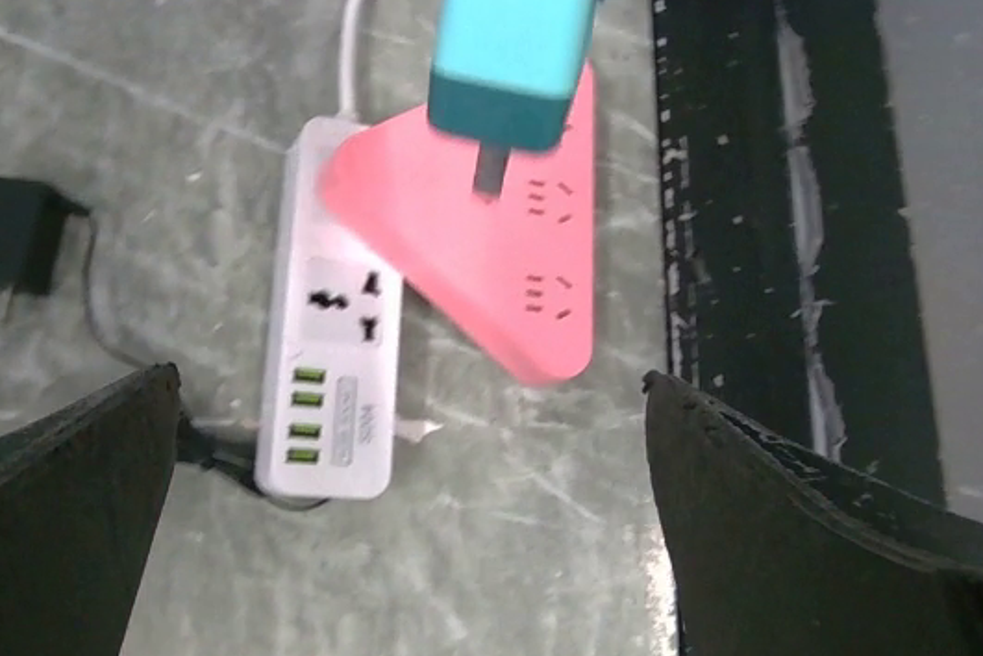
Operator: To blur out the black adapter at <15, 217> for privacy, which half of the image should I blur, left or right?
Robot: Left
Operator: Counting pixel rows from the top of the image, which of the teal plug or the pink triangular power strip at <491, 258> has the lower row index?
Robot: The teal plug
Operator: To nest the pink triangular power strip at <491, 258> onto the black adapter, which horizontal direction must the pink triangular power strip at <491, 258> move as the camera sees it: left or right?
Robot: Left
Operator: Suppose the pink triangular power strip at <491, 258> got nudged directly toward the white power strip at <332, 356>. Would it move to the right or left in the image?
Robot: Left
Operator: Which horizontal direction in the camera image points from the teal plug toward the white power strip at <332, 356>: left or right?
Robot: Left
Operator: First claim: the teal plug is nearer the camera than the black adapter. Second claim: the black adapter is nearer the camera than the teal plug. Which is true, the second claim or the first claim?
Robot: The first claim
